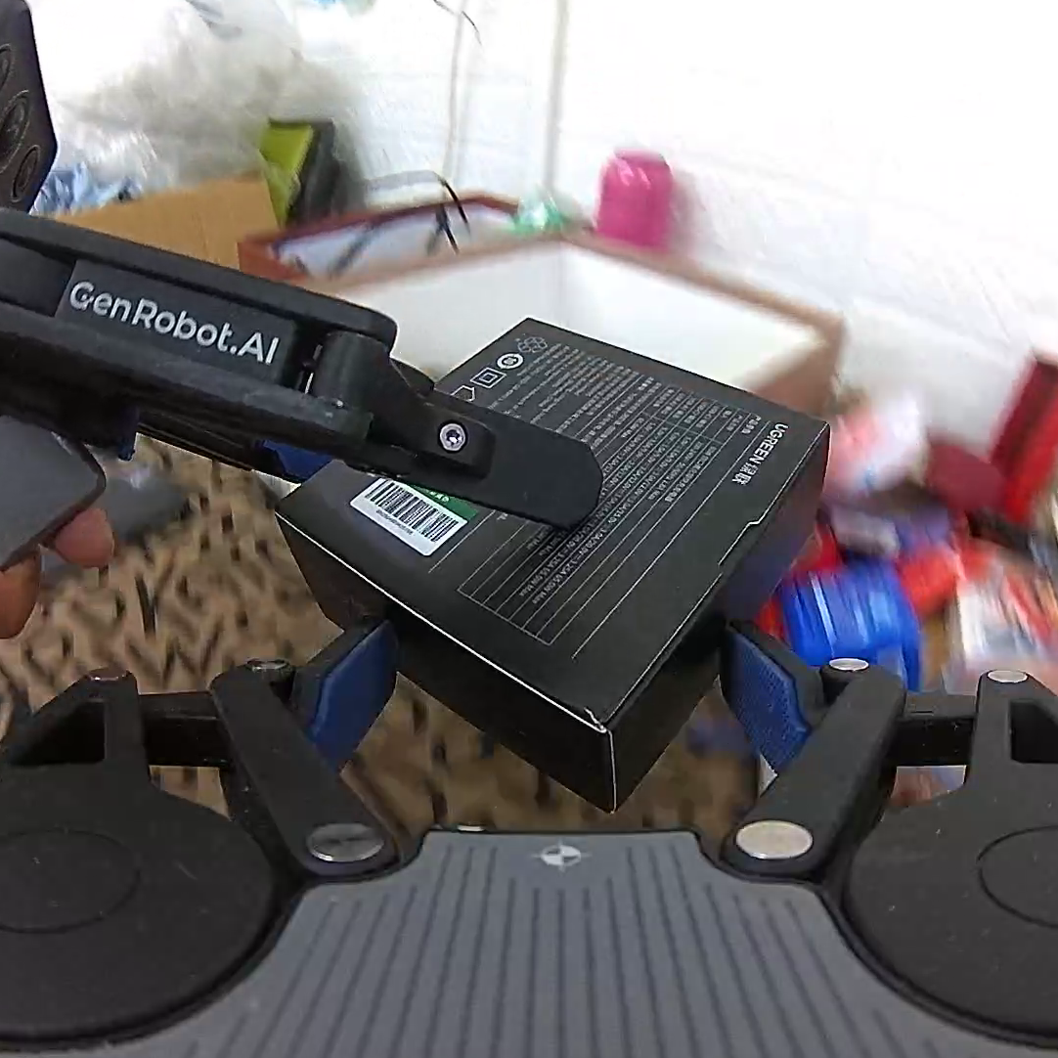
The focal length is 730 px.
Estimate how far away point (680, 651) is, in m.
0.121
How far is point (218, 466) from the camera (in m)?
0.463
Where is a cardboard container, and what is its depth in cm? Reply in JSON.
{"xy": [576, 642], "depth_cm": 12.0}
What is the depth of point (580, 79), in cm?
64.4
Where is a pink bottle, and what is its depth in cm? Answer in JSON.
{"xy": [636, 179], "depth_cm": 57.6}
